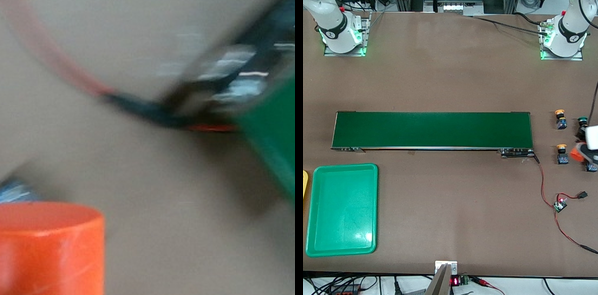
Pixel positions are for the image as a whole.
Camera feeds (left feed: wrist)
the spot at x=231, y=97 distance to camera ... 255 millimeters
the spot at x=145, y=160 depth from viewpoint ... 313 millimeters
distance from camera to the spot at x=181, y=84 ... 314 millimeters
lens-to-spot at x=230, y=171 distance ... 334 millimeters
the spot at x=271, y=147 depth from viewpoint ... 265 millimeters
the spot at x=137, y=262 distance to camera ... 321 millimeters
